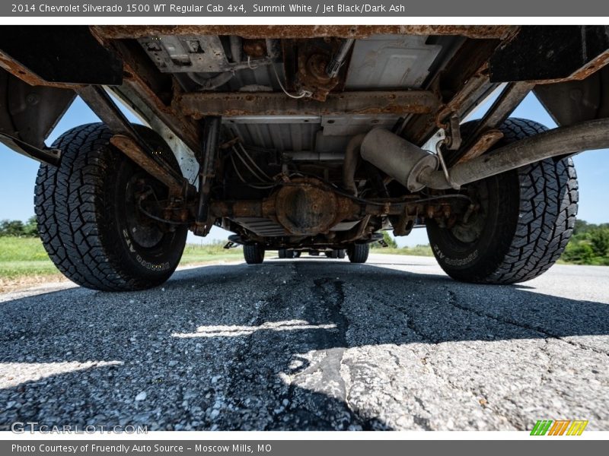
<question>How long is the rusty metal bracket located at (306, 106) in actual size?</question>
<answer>3.6 ft</answer>
